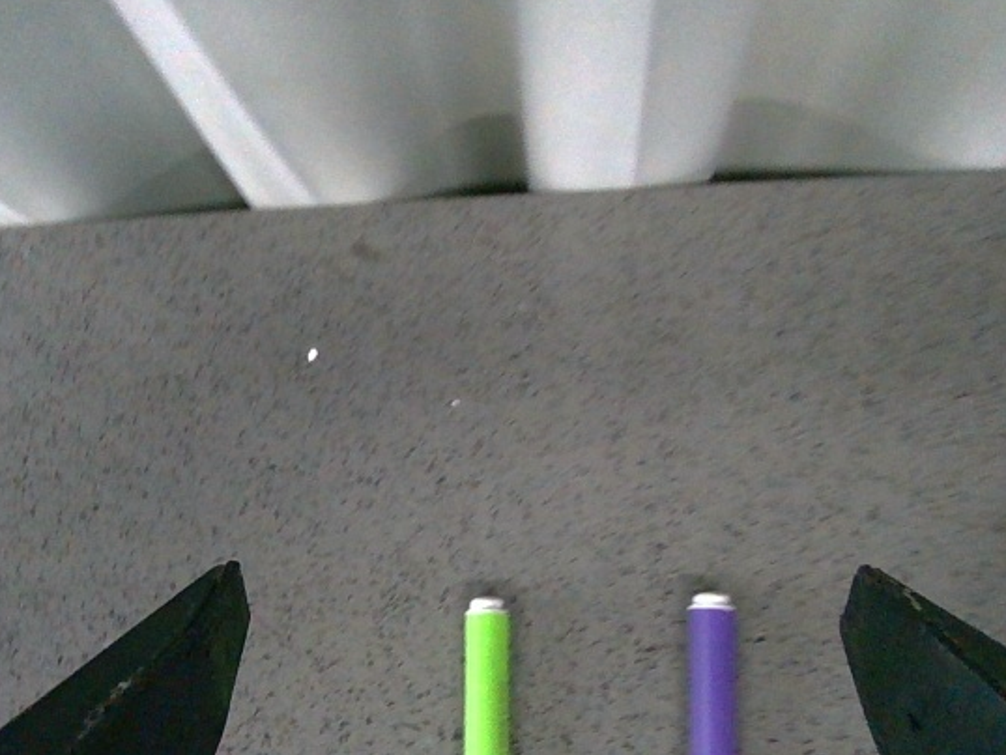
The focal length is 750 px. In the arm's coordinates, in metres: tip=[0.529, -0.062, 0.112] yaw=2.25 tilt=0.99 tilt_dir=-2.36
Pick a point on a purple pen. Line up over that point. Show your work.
Purple pen: at (713, 729)
Spot straight below the gripper: (559, 724)
Gap right in the image: about 0.051 m
Gap up in the image: about -0.002 m
Image right, in the arm's axes = (cos(yaw), sin(yaw)) = (cos(2.25), sin(2.25)) = (-0.628, 0.778)
Image up, in the arm's axes = (-sin(yaw), cos(yaw)) = (-0.778, -0.628)
Move = gap right * image right + gap up * image up = 0.051 * (-0.628, 0.778) + (-0.002) * (-0.778, -0.628) = (-0.030, 0.041) m
New position = tip + move = (0.529, -0.062) + (-0.030, 0.041) = (0.499, -0.021) m
Length of the move = sqrt((-0.030)^2 + 0.041^2) = 0.051 m
Lined up already (within 0.02 m)? 0.051 >= 0.02, so no
